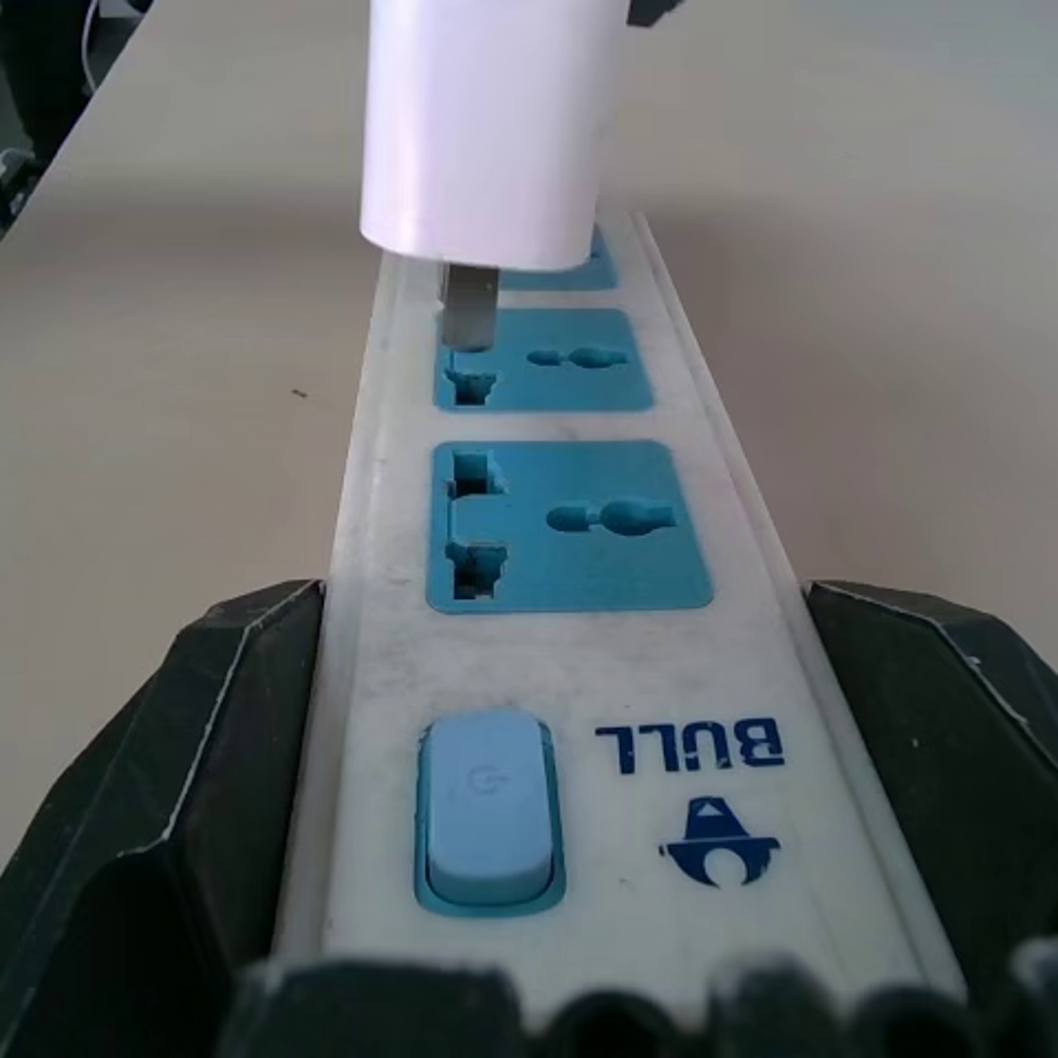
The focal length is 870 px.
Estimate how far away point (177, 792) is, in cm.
6.1
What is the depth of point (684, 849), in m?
0.074
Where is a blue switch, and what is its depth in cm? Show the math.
Position in the image: (488, 810)
Opposite edges: (489, 710), (489, 915)
Apparent size = 915 - 710 = 205 px
True size ≈ 1.8 cm
Depth = focal length × true size / apparent size = 870 × 1.8 / 205 = 7.6 cm
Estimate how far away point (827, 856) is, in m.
0.074
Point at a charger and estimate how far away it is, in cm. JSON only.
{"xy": [479, 122], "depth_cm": 8.4}
